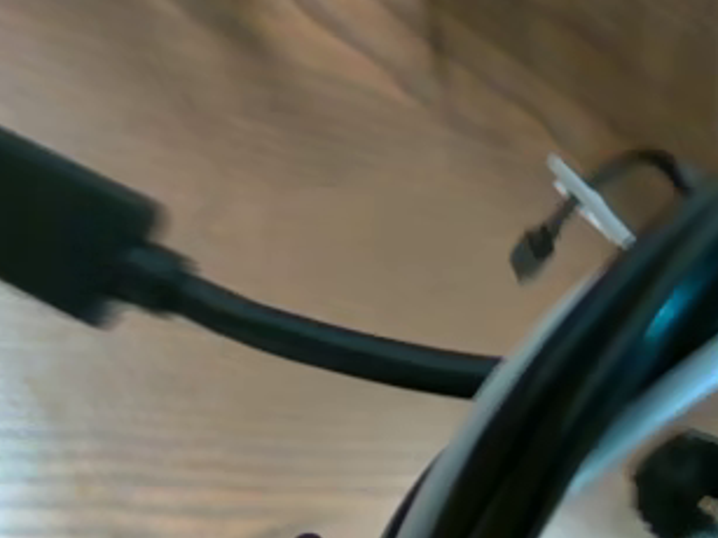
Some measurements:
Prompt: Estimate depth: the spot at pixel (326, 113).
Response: 27.2cm

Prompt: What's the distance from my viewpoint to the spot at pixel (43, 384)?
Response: 24.3cm

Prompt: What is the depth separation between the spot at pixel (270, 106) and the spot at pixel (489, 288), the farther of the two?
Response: 9.1cm

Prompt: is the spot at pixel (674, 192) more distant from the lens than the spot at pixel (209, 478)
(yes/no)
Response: Yes

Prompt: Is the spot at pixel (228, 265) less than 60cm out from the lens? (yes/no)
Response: Yes

